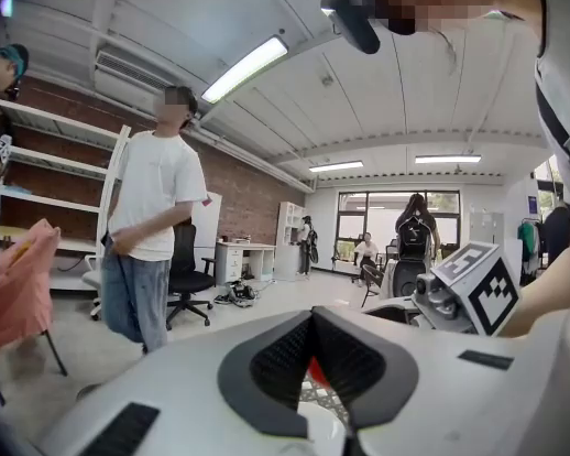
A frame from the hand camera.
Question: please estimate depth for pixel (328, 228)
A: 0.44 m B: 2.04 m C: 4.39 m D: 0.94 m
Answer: C

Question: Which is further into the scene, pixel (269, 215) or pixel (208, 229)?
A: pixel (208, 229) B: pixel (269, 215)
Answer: B

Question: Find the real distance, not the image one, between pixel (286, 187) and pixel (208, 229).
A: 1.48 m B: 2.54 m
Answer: B

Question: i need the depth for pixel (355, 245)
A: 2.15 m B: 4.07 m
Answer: B

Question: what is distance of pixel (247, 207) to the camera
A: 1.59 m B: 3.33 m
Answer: B

